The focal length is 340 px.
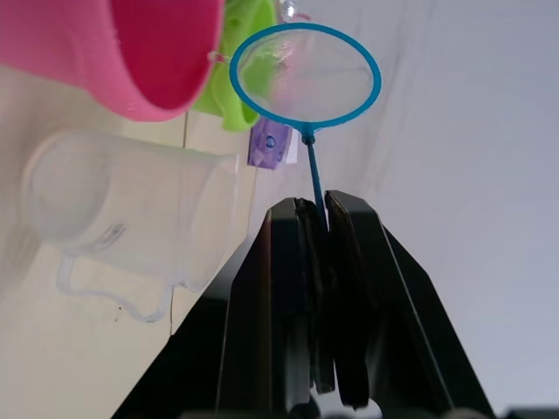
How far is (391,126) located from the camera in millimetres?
661

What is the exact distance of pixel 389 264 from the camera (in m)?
0.064

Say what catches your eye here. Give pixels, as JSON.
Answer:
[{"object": "clear cup", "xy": [132, 219]}]

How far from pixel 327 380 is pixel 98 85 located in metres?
0.130

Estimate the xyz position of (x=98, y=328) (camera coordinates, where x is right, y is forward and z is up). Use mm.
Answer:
(-153, 286, -103)

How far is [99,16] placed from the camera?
0.352 feet

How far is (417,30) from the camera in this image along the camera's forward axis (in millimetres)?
618

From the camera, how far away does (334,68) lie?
178mm

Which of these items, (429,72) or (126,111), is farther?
(429,72)

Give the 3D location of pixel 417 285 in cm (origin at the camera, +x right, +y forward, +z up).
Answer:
(2.5, 6.2, -1.4)

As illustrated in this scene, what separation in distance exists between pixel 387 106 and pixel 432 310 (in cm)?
65.5

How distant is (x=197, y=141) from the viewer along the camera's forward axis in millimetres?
371

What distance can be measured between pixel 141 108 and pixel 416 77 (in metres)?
0.612

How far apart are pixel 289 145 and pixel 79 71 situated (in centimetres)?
48.9

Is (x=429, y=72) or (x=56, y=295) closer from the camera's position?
(x=56, y=295)

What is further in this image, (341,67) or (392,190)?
(392,190)

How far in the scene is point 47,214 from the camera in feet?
0.634

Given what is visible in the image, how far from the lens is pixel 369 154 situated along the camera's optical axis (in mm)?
678
